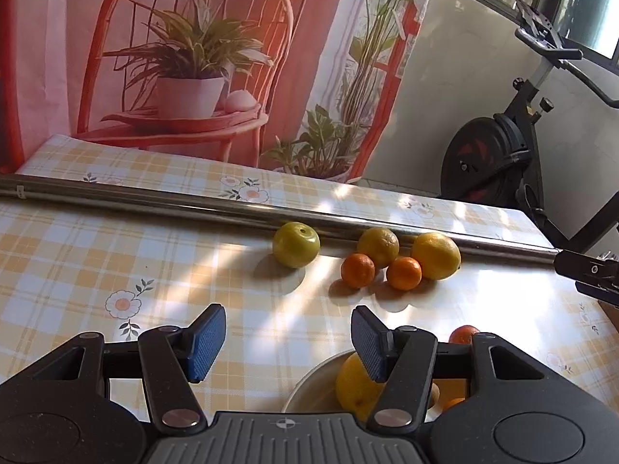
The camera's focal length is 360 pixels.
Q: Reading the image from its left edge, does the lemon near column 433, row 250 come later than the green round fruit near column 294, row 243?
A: yes
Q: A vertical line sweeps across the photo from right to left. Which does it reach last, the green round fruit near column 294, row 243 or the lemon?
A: the green round fruit
